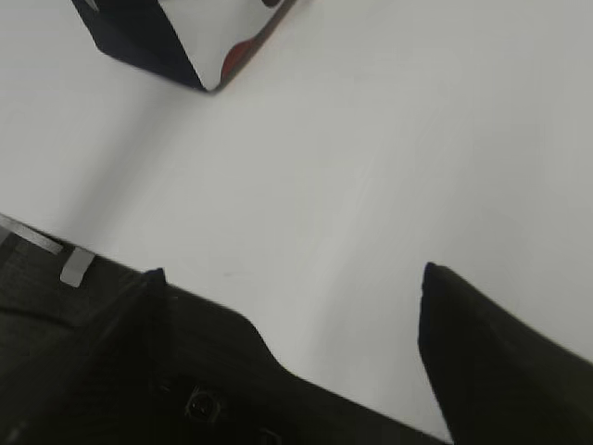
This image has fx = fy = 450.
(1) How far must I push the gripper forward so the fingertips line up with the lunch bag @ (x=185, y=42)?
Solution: 0.304 meters
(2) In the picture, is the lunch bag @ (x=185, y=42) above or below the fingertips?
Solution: above
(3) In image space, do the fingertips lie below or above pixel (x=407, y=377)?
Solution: above
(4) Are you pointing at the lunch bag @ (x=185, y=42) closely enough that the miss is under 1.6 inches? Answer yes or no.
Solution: no
